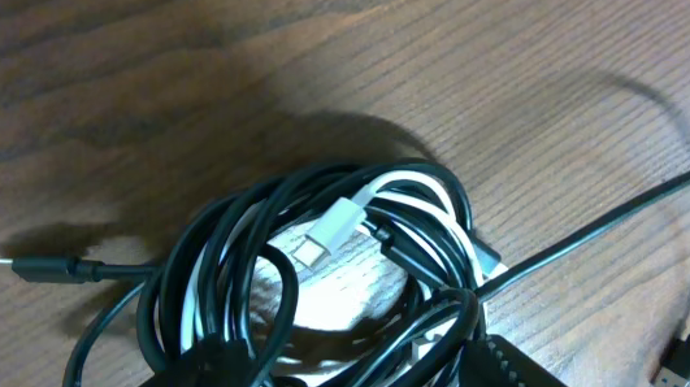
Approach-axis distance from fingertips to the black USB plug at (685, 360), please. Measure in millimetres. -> The black USB plug at (685, 360): 91 mm.
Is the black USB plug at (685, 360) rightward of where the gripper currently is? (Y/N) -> Y.
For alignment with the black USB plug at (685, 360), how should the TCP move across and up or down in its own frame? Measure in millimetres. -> Move the gripper 173 mm to the right and 94 mm down.
